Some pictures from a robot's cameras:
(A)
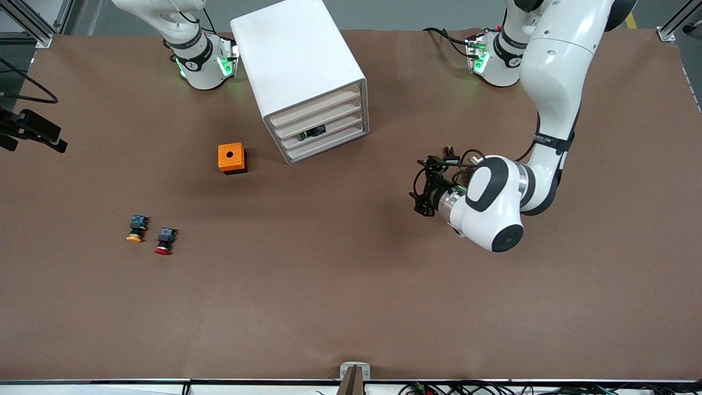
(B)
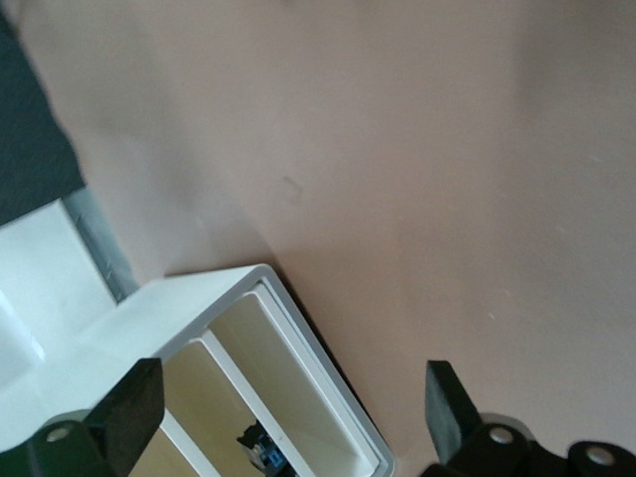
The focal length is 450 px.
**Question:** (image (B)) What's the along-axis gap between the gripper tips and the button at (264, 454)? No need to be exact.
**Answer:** 237 millimetres.

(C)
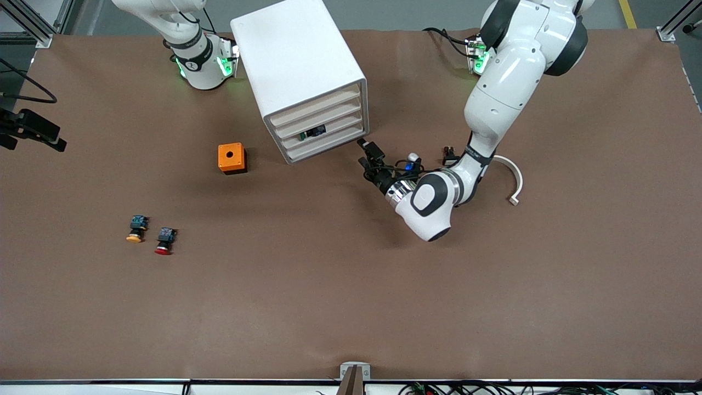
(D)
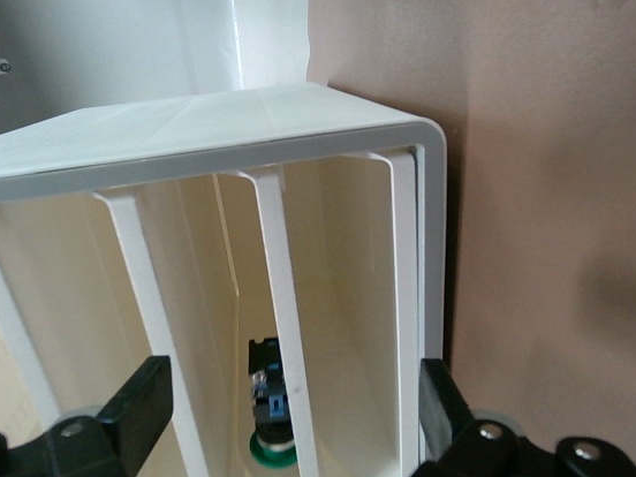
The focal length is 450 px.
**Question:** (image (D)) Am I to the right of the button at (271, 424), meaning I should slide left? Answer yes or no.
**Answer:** Yes.

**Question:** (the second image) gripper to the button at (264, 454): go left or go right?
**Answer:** Left.

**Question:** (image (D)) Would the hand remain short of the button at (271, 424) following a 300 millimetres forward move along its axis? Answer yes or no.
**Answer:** No.

